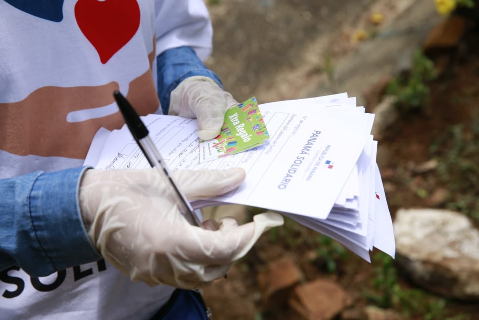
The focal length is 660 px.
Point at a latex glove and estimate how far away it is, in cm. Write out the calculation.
Location: (161, 225)
Endpoints: (80, 208), (253, 244)
Apparent span = √((253 - 80)² + (244 - 208)²) = 177 px
Actual span ≈ 14.0 cm
Depth = focal length × actual span / apparent span = 660 × 14.0 / 177 = 52.2 cm
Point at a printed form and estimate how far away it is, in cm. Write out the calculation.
Location: (283, 165)
Endpoints: (96, 134), (381, 185)
Apparent span = √((381 - 96)² + (185 - 134)²) = 290 px
Actual span ≈ 24.8 cm
Depth = focal length × actual span / apparent span = 660 × 24.8 / 290 = 56.4 cm
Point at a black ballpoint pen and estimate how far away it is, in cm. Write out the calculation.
Location: (153, 155)
Endpoints: (115, 91), (200, 226)
Apparent span = √((200 - 115)² + (226 - 91)²) = 160 px
Actual span ≈ 12.4 cm
Depth = focal length × actual span / apparent span = 660 × 12.4 / 160 = 51.1 cm
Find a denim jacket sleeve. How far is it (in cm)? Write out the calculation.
Location: (179, 71)
Endpoints: (157, 88), (197, 57)
Apparent span = √((197 - 157)² + (88 - 57)²) = 51 px
Actual span ≈ 5.6 cm
Depth = focal length × actual span / apparent span = 660 × 5.6 / 51 = 72.5 cm
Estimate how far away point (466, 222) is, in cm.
101.4
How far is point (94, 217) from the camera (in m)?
0.519
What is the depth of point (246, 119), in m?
0.605
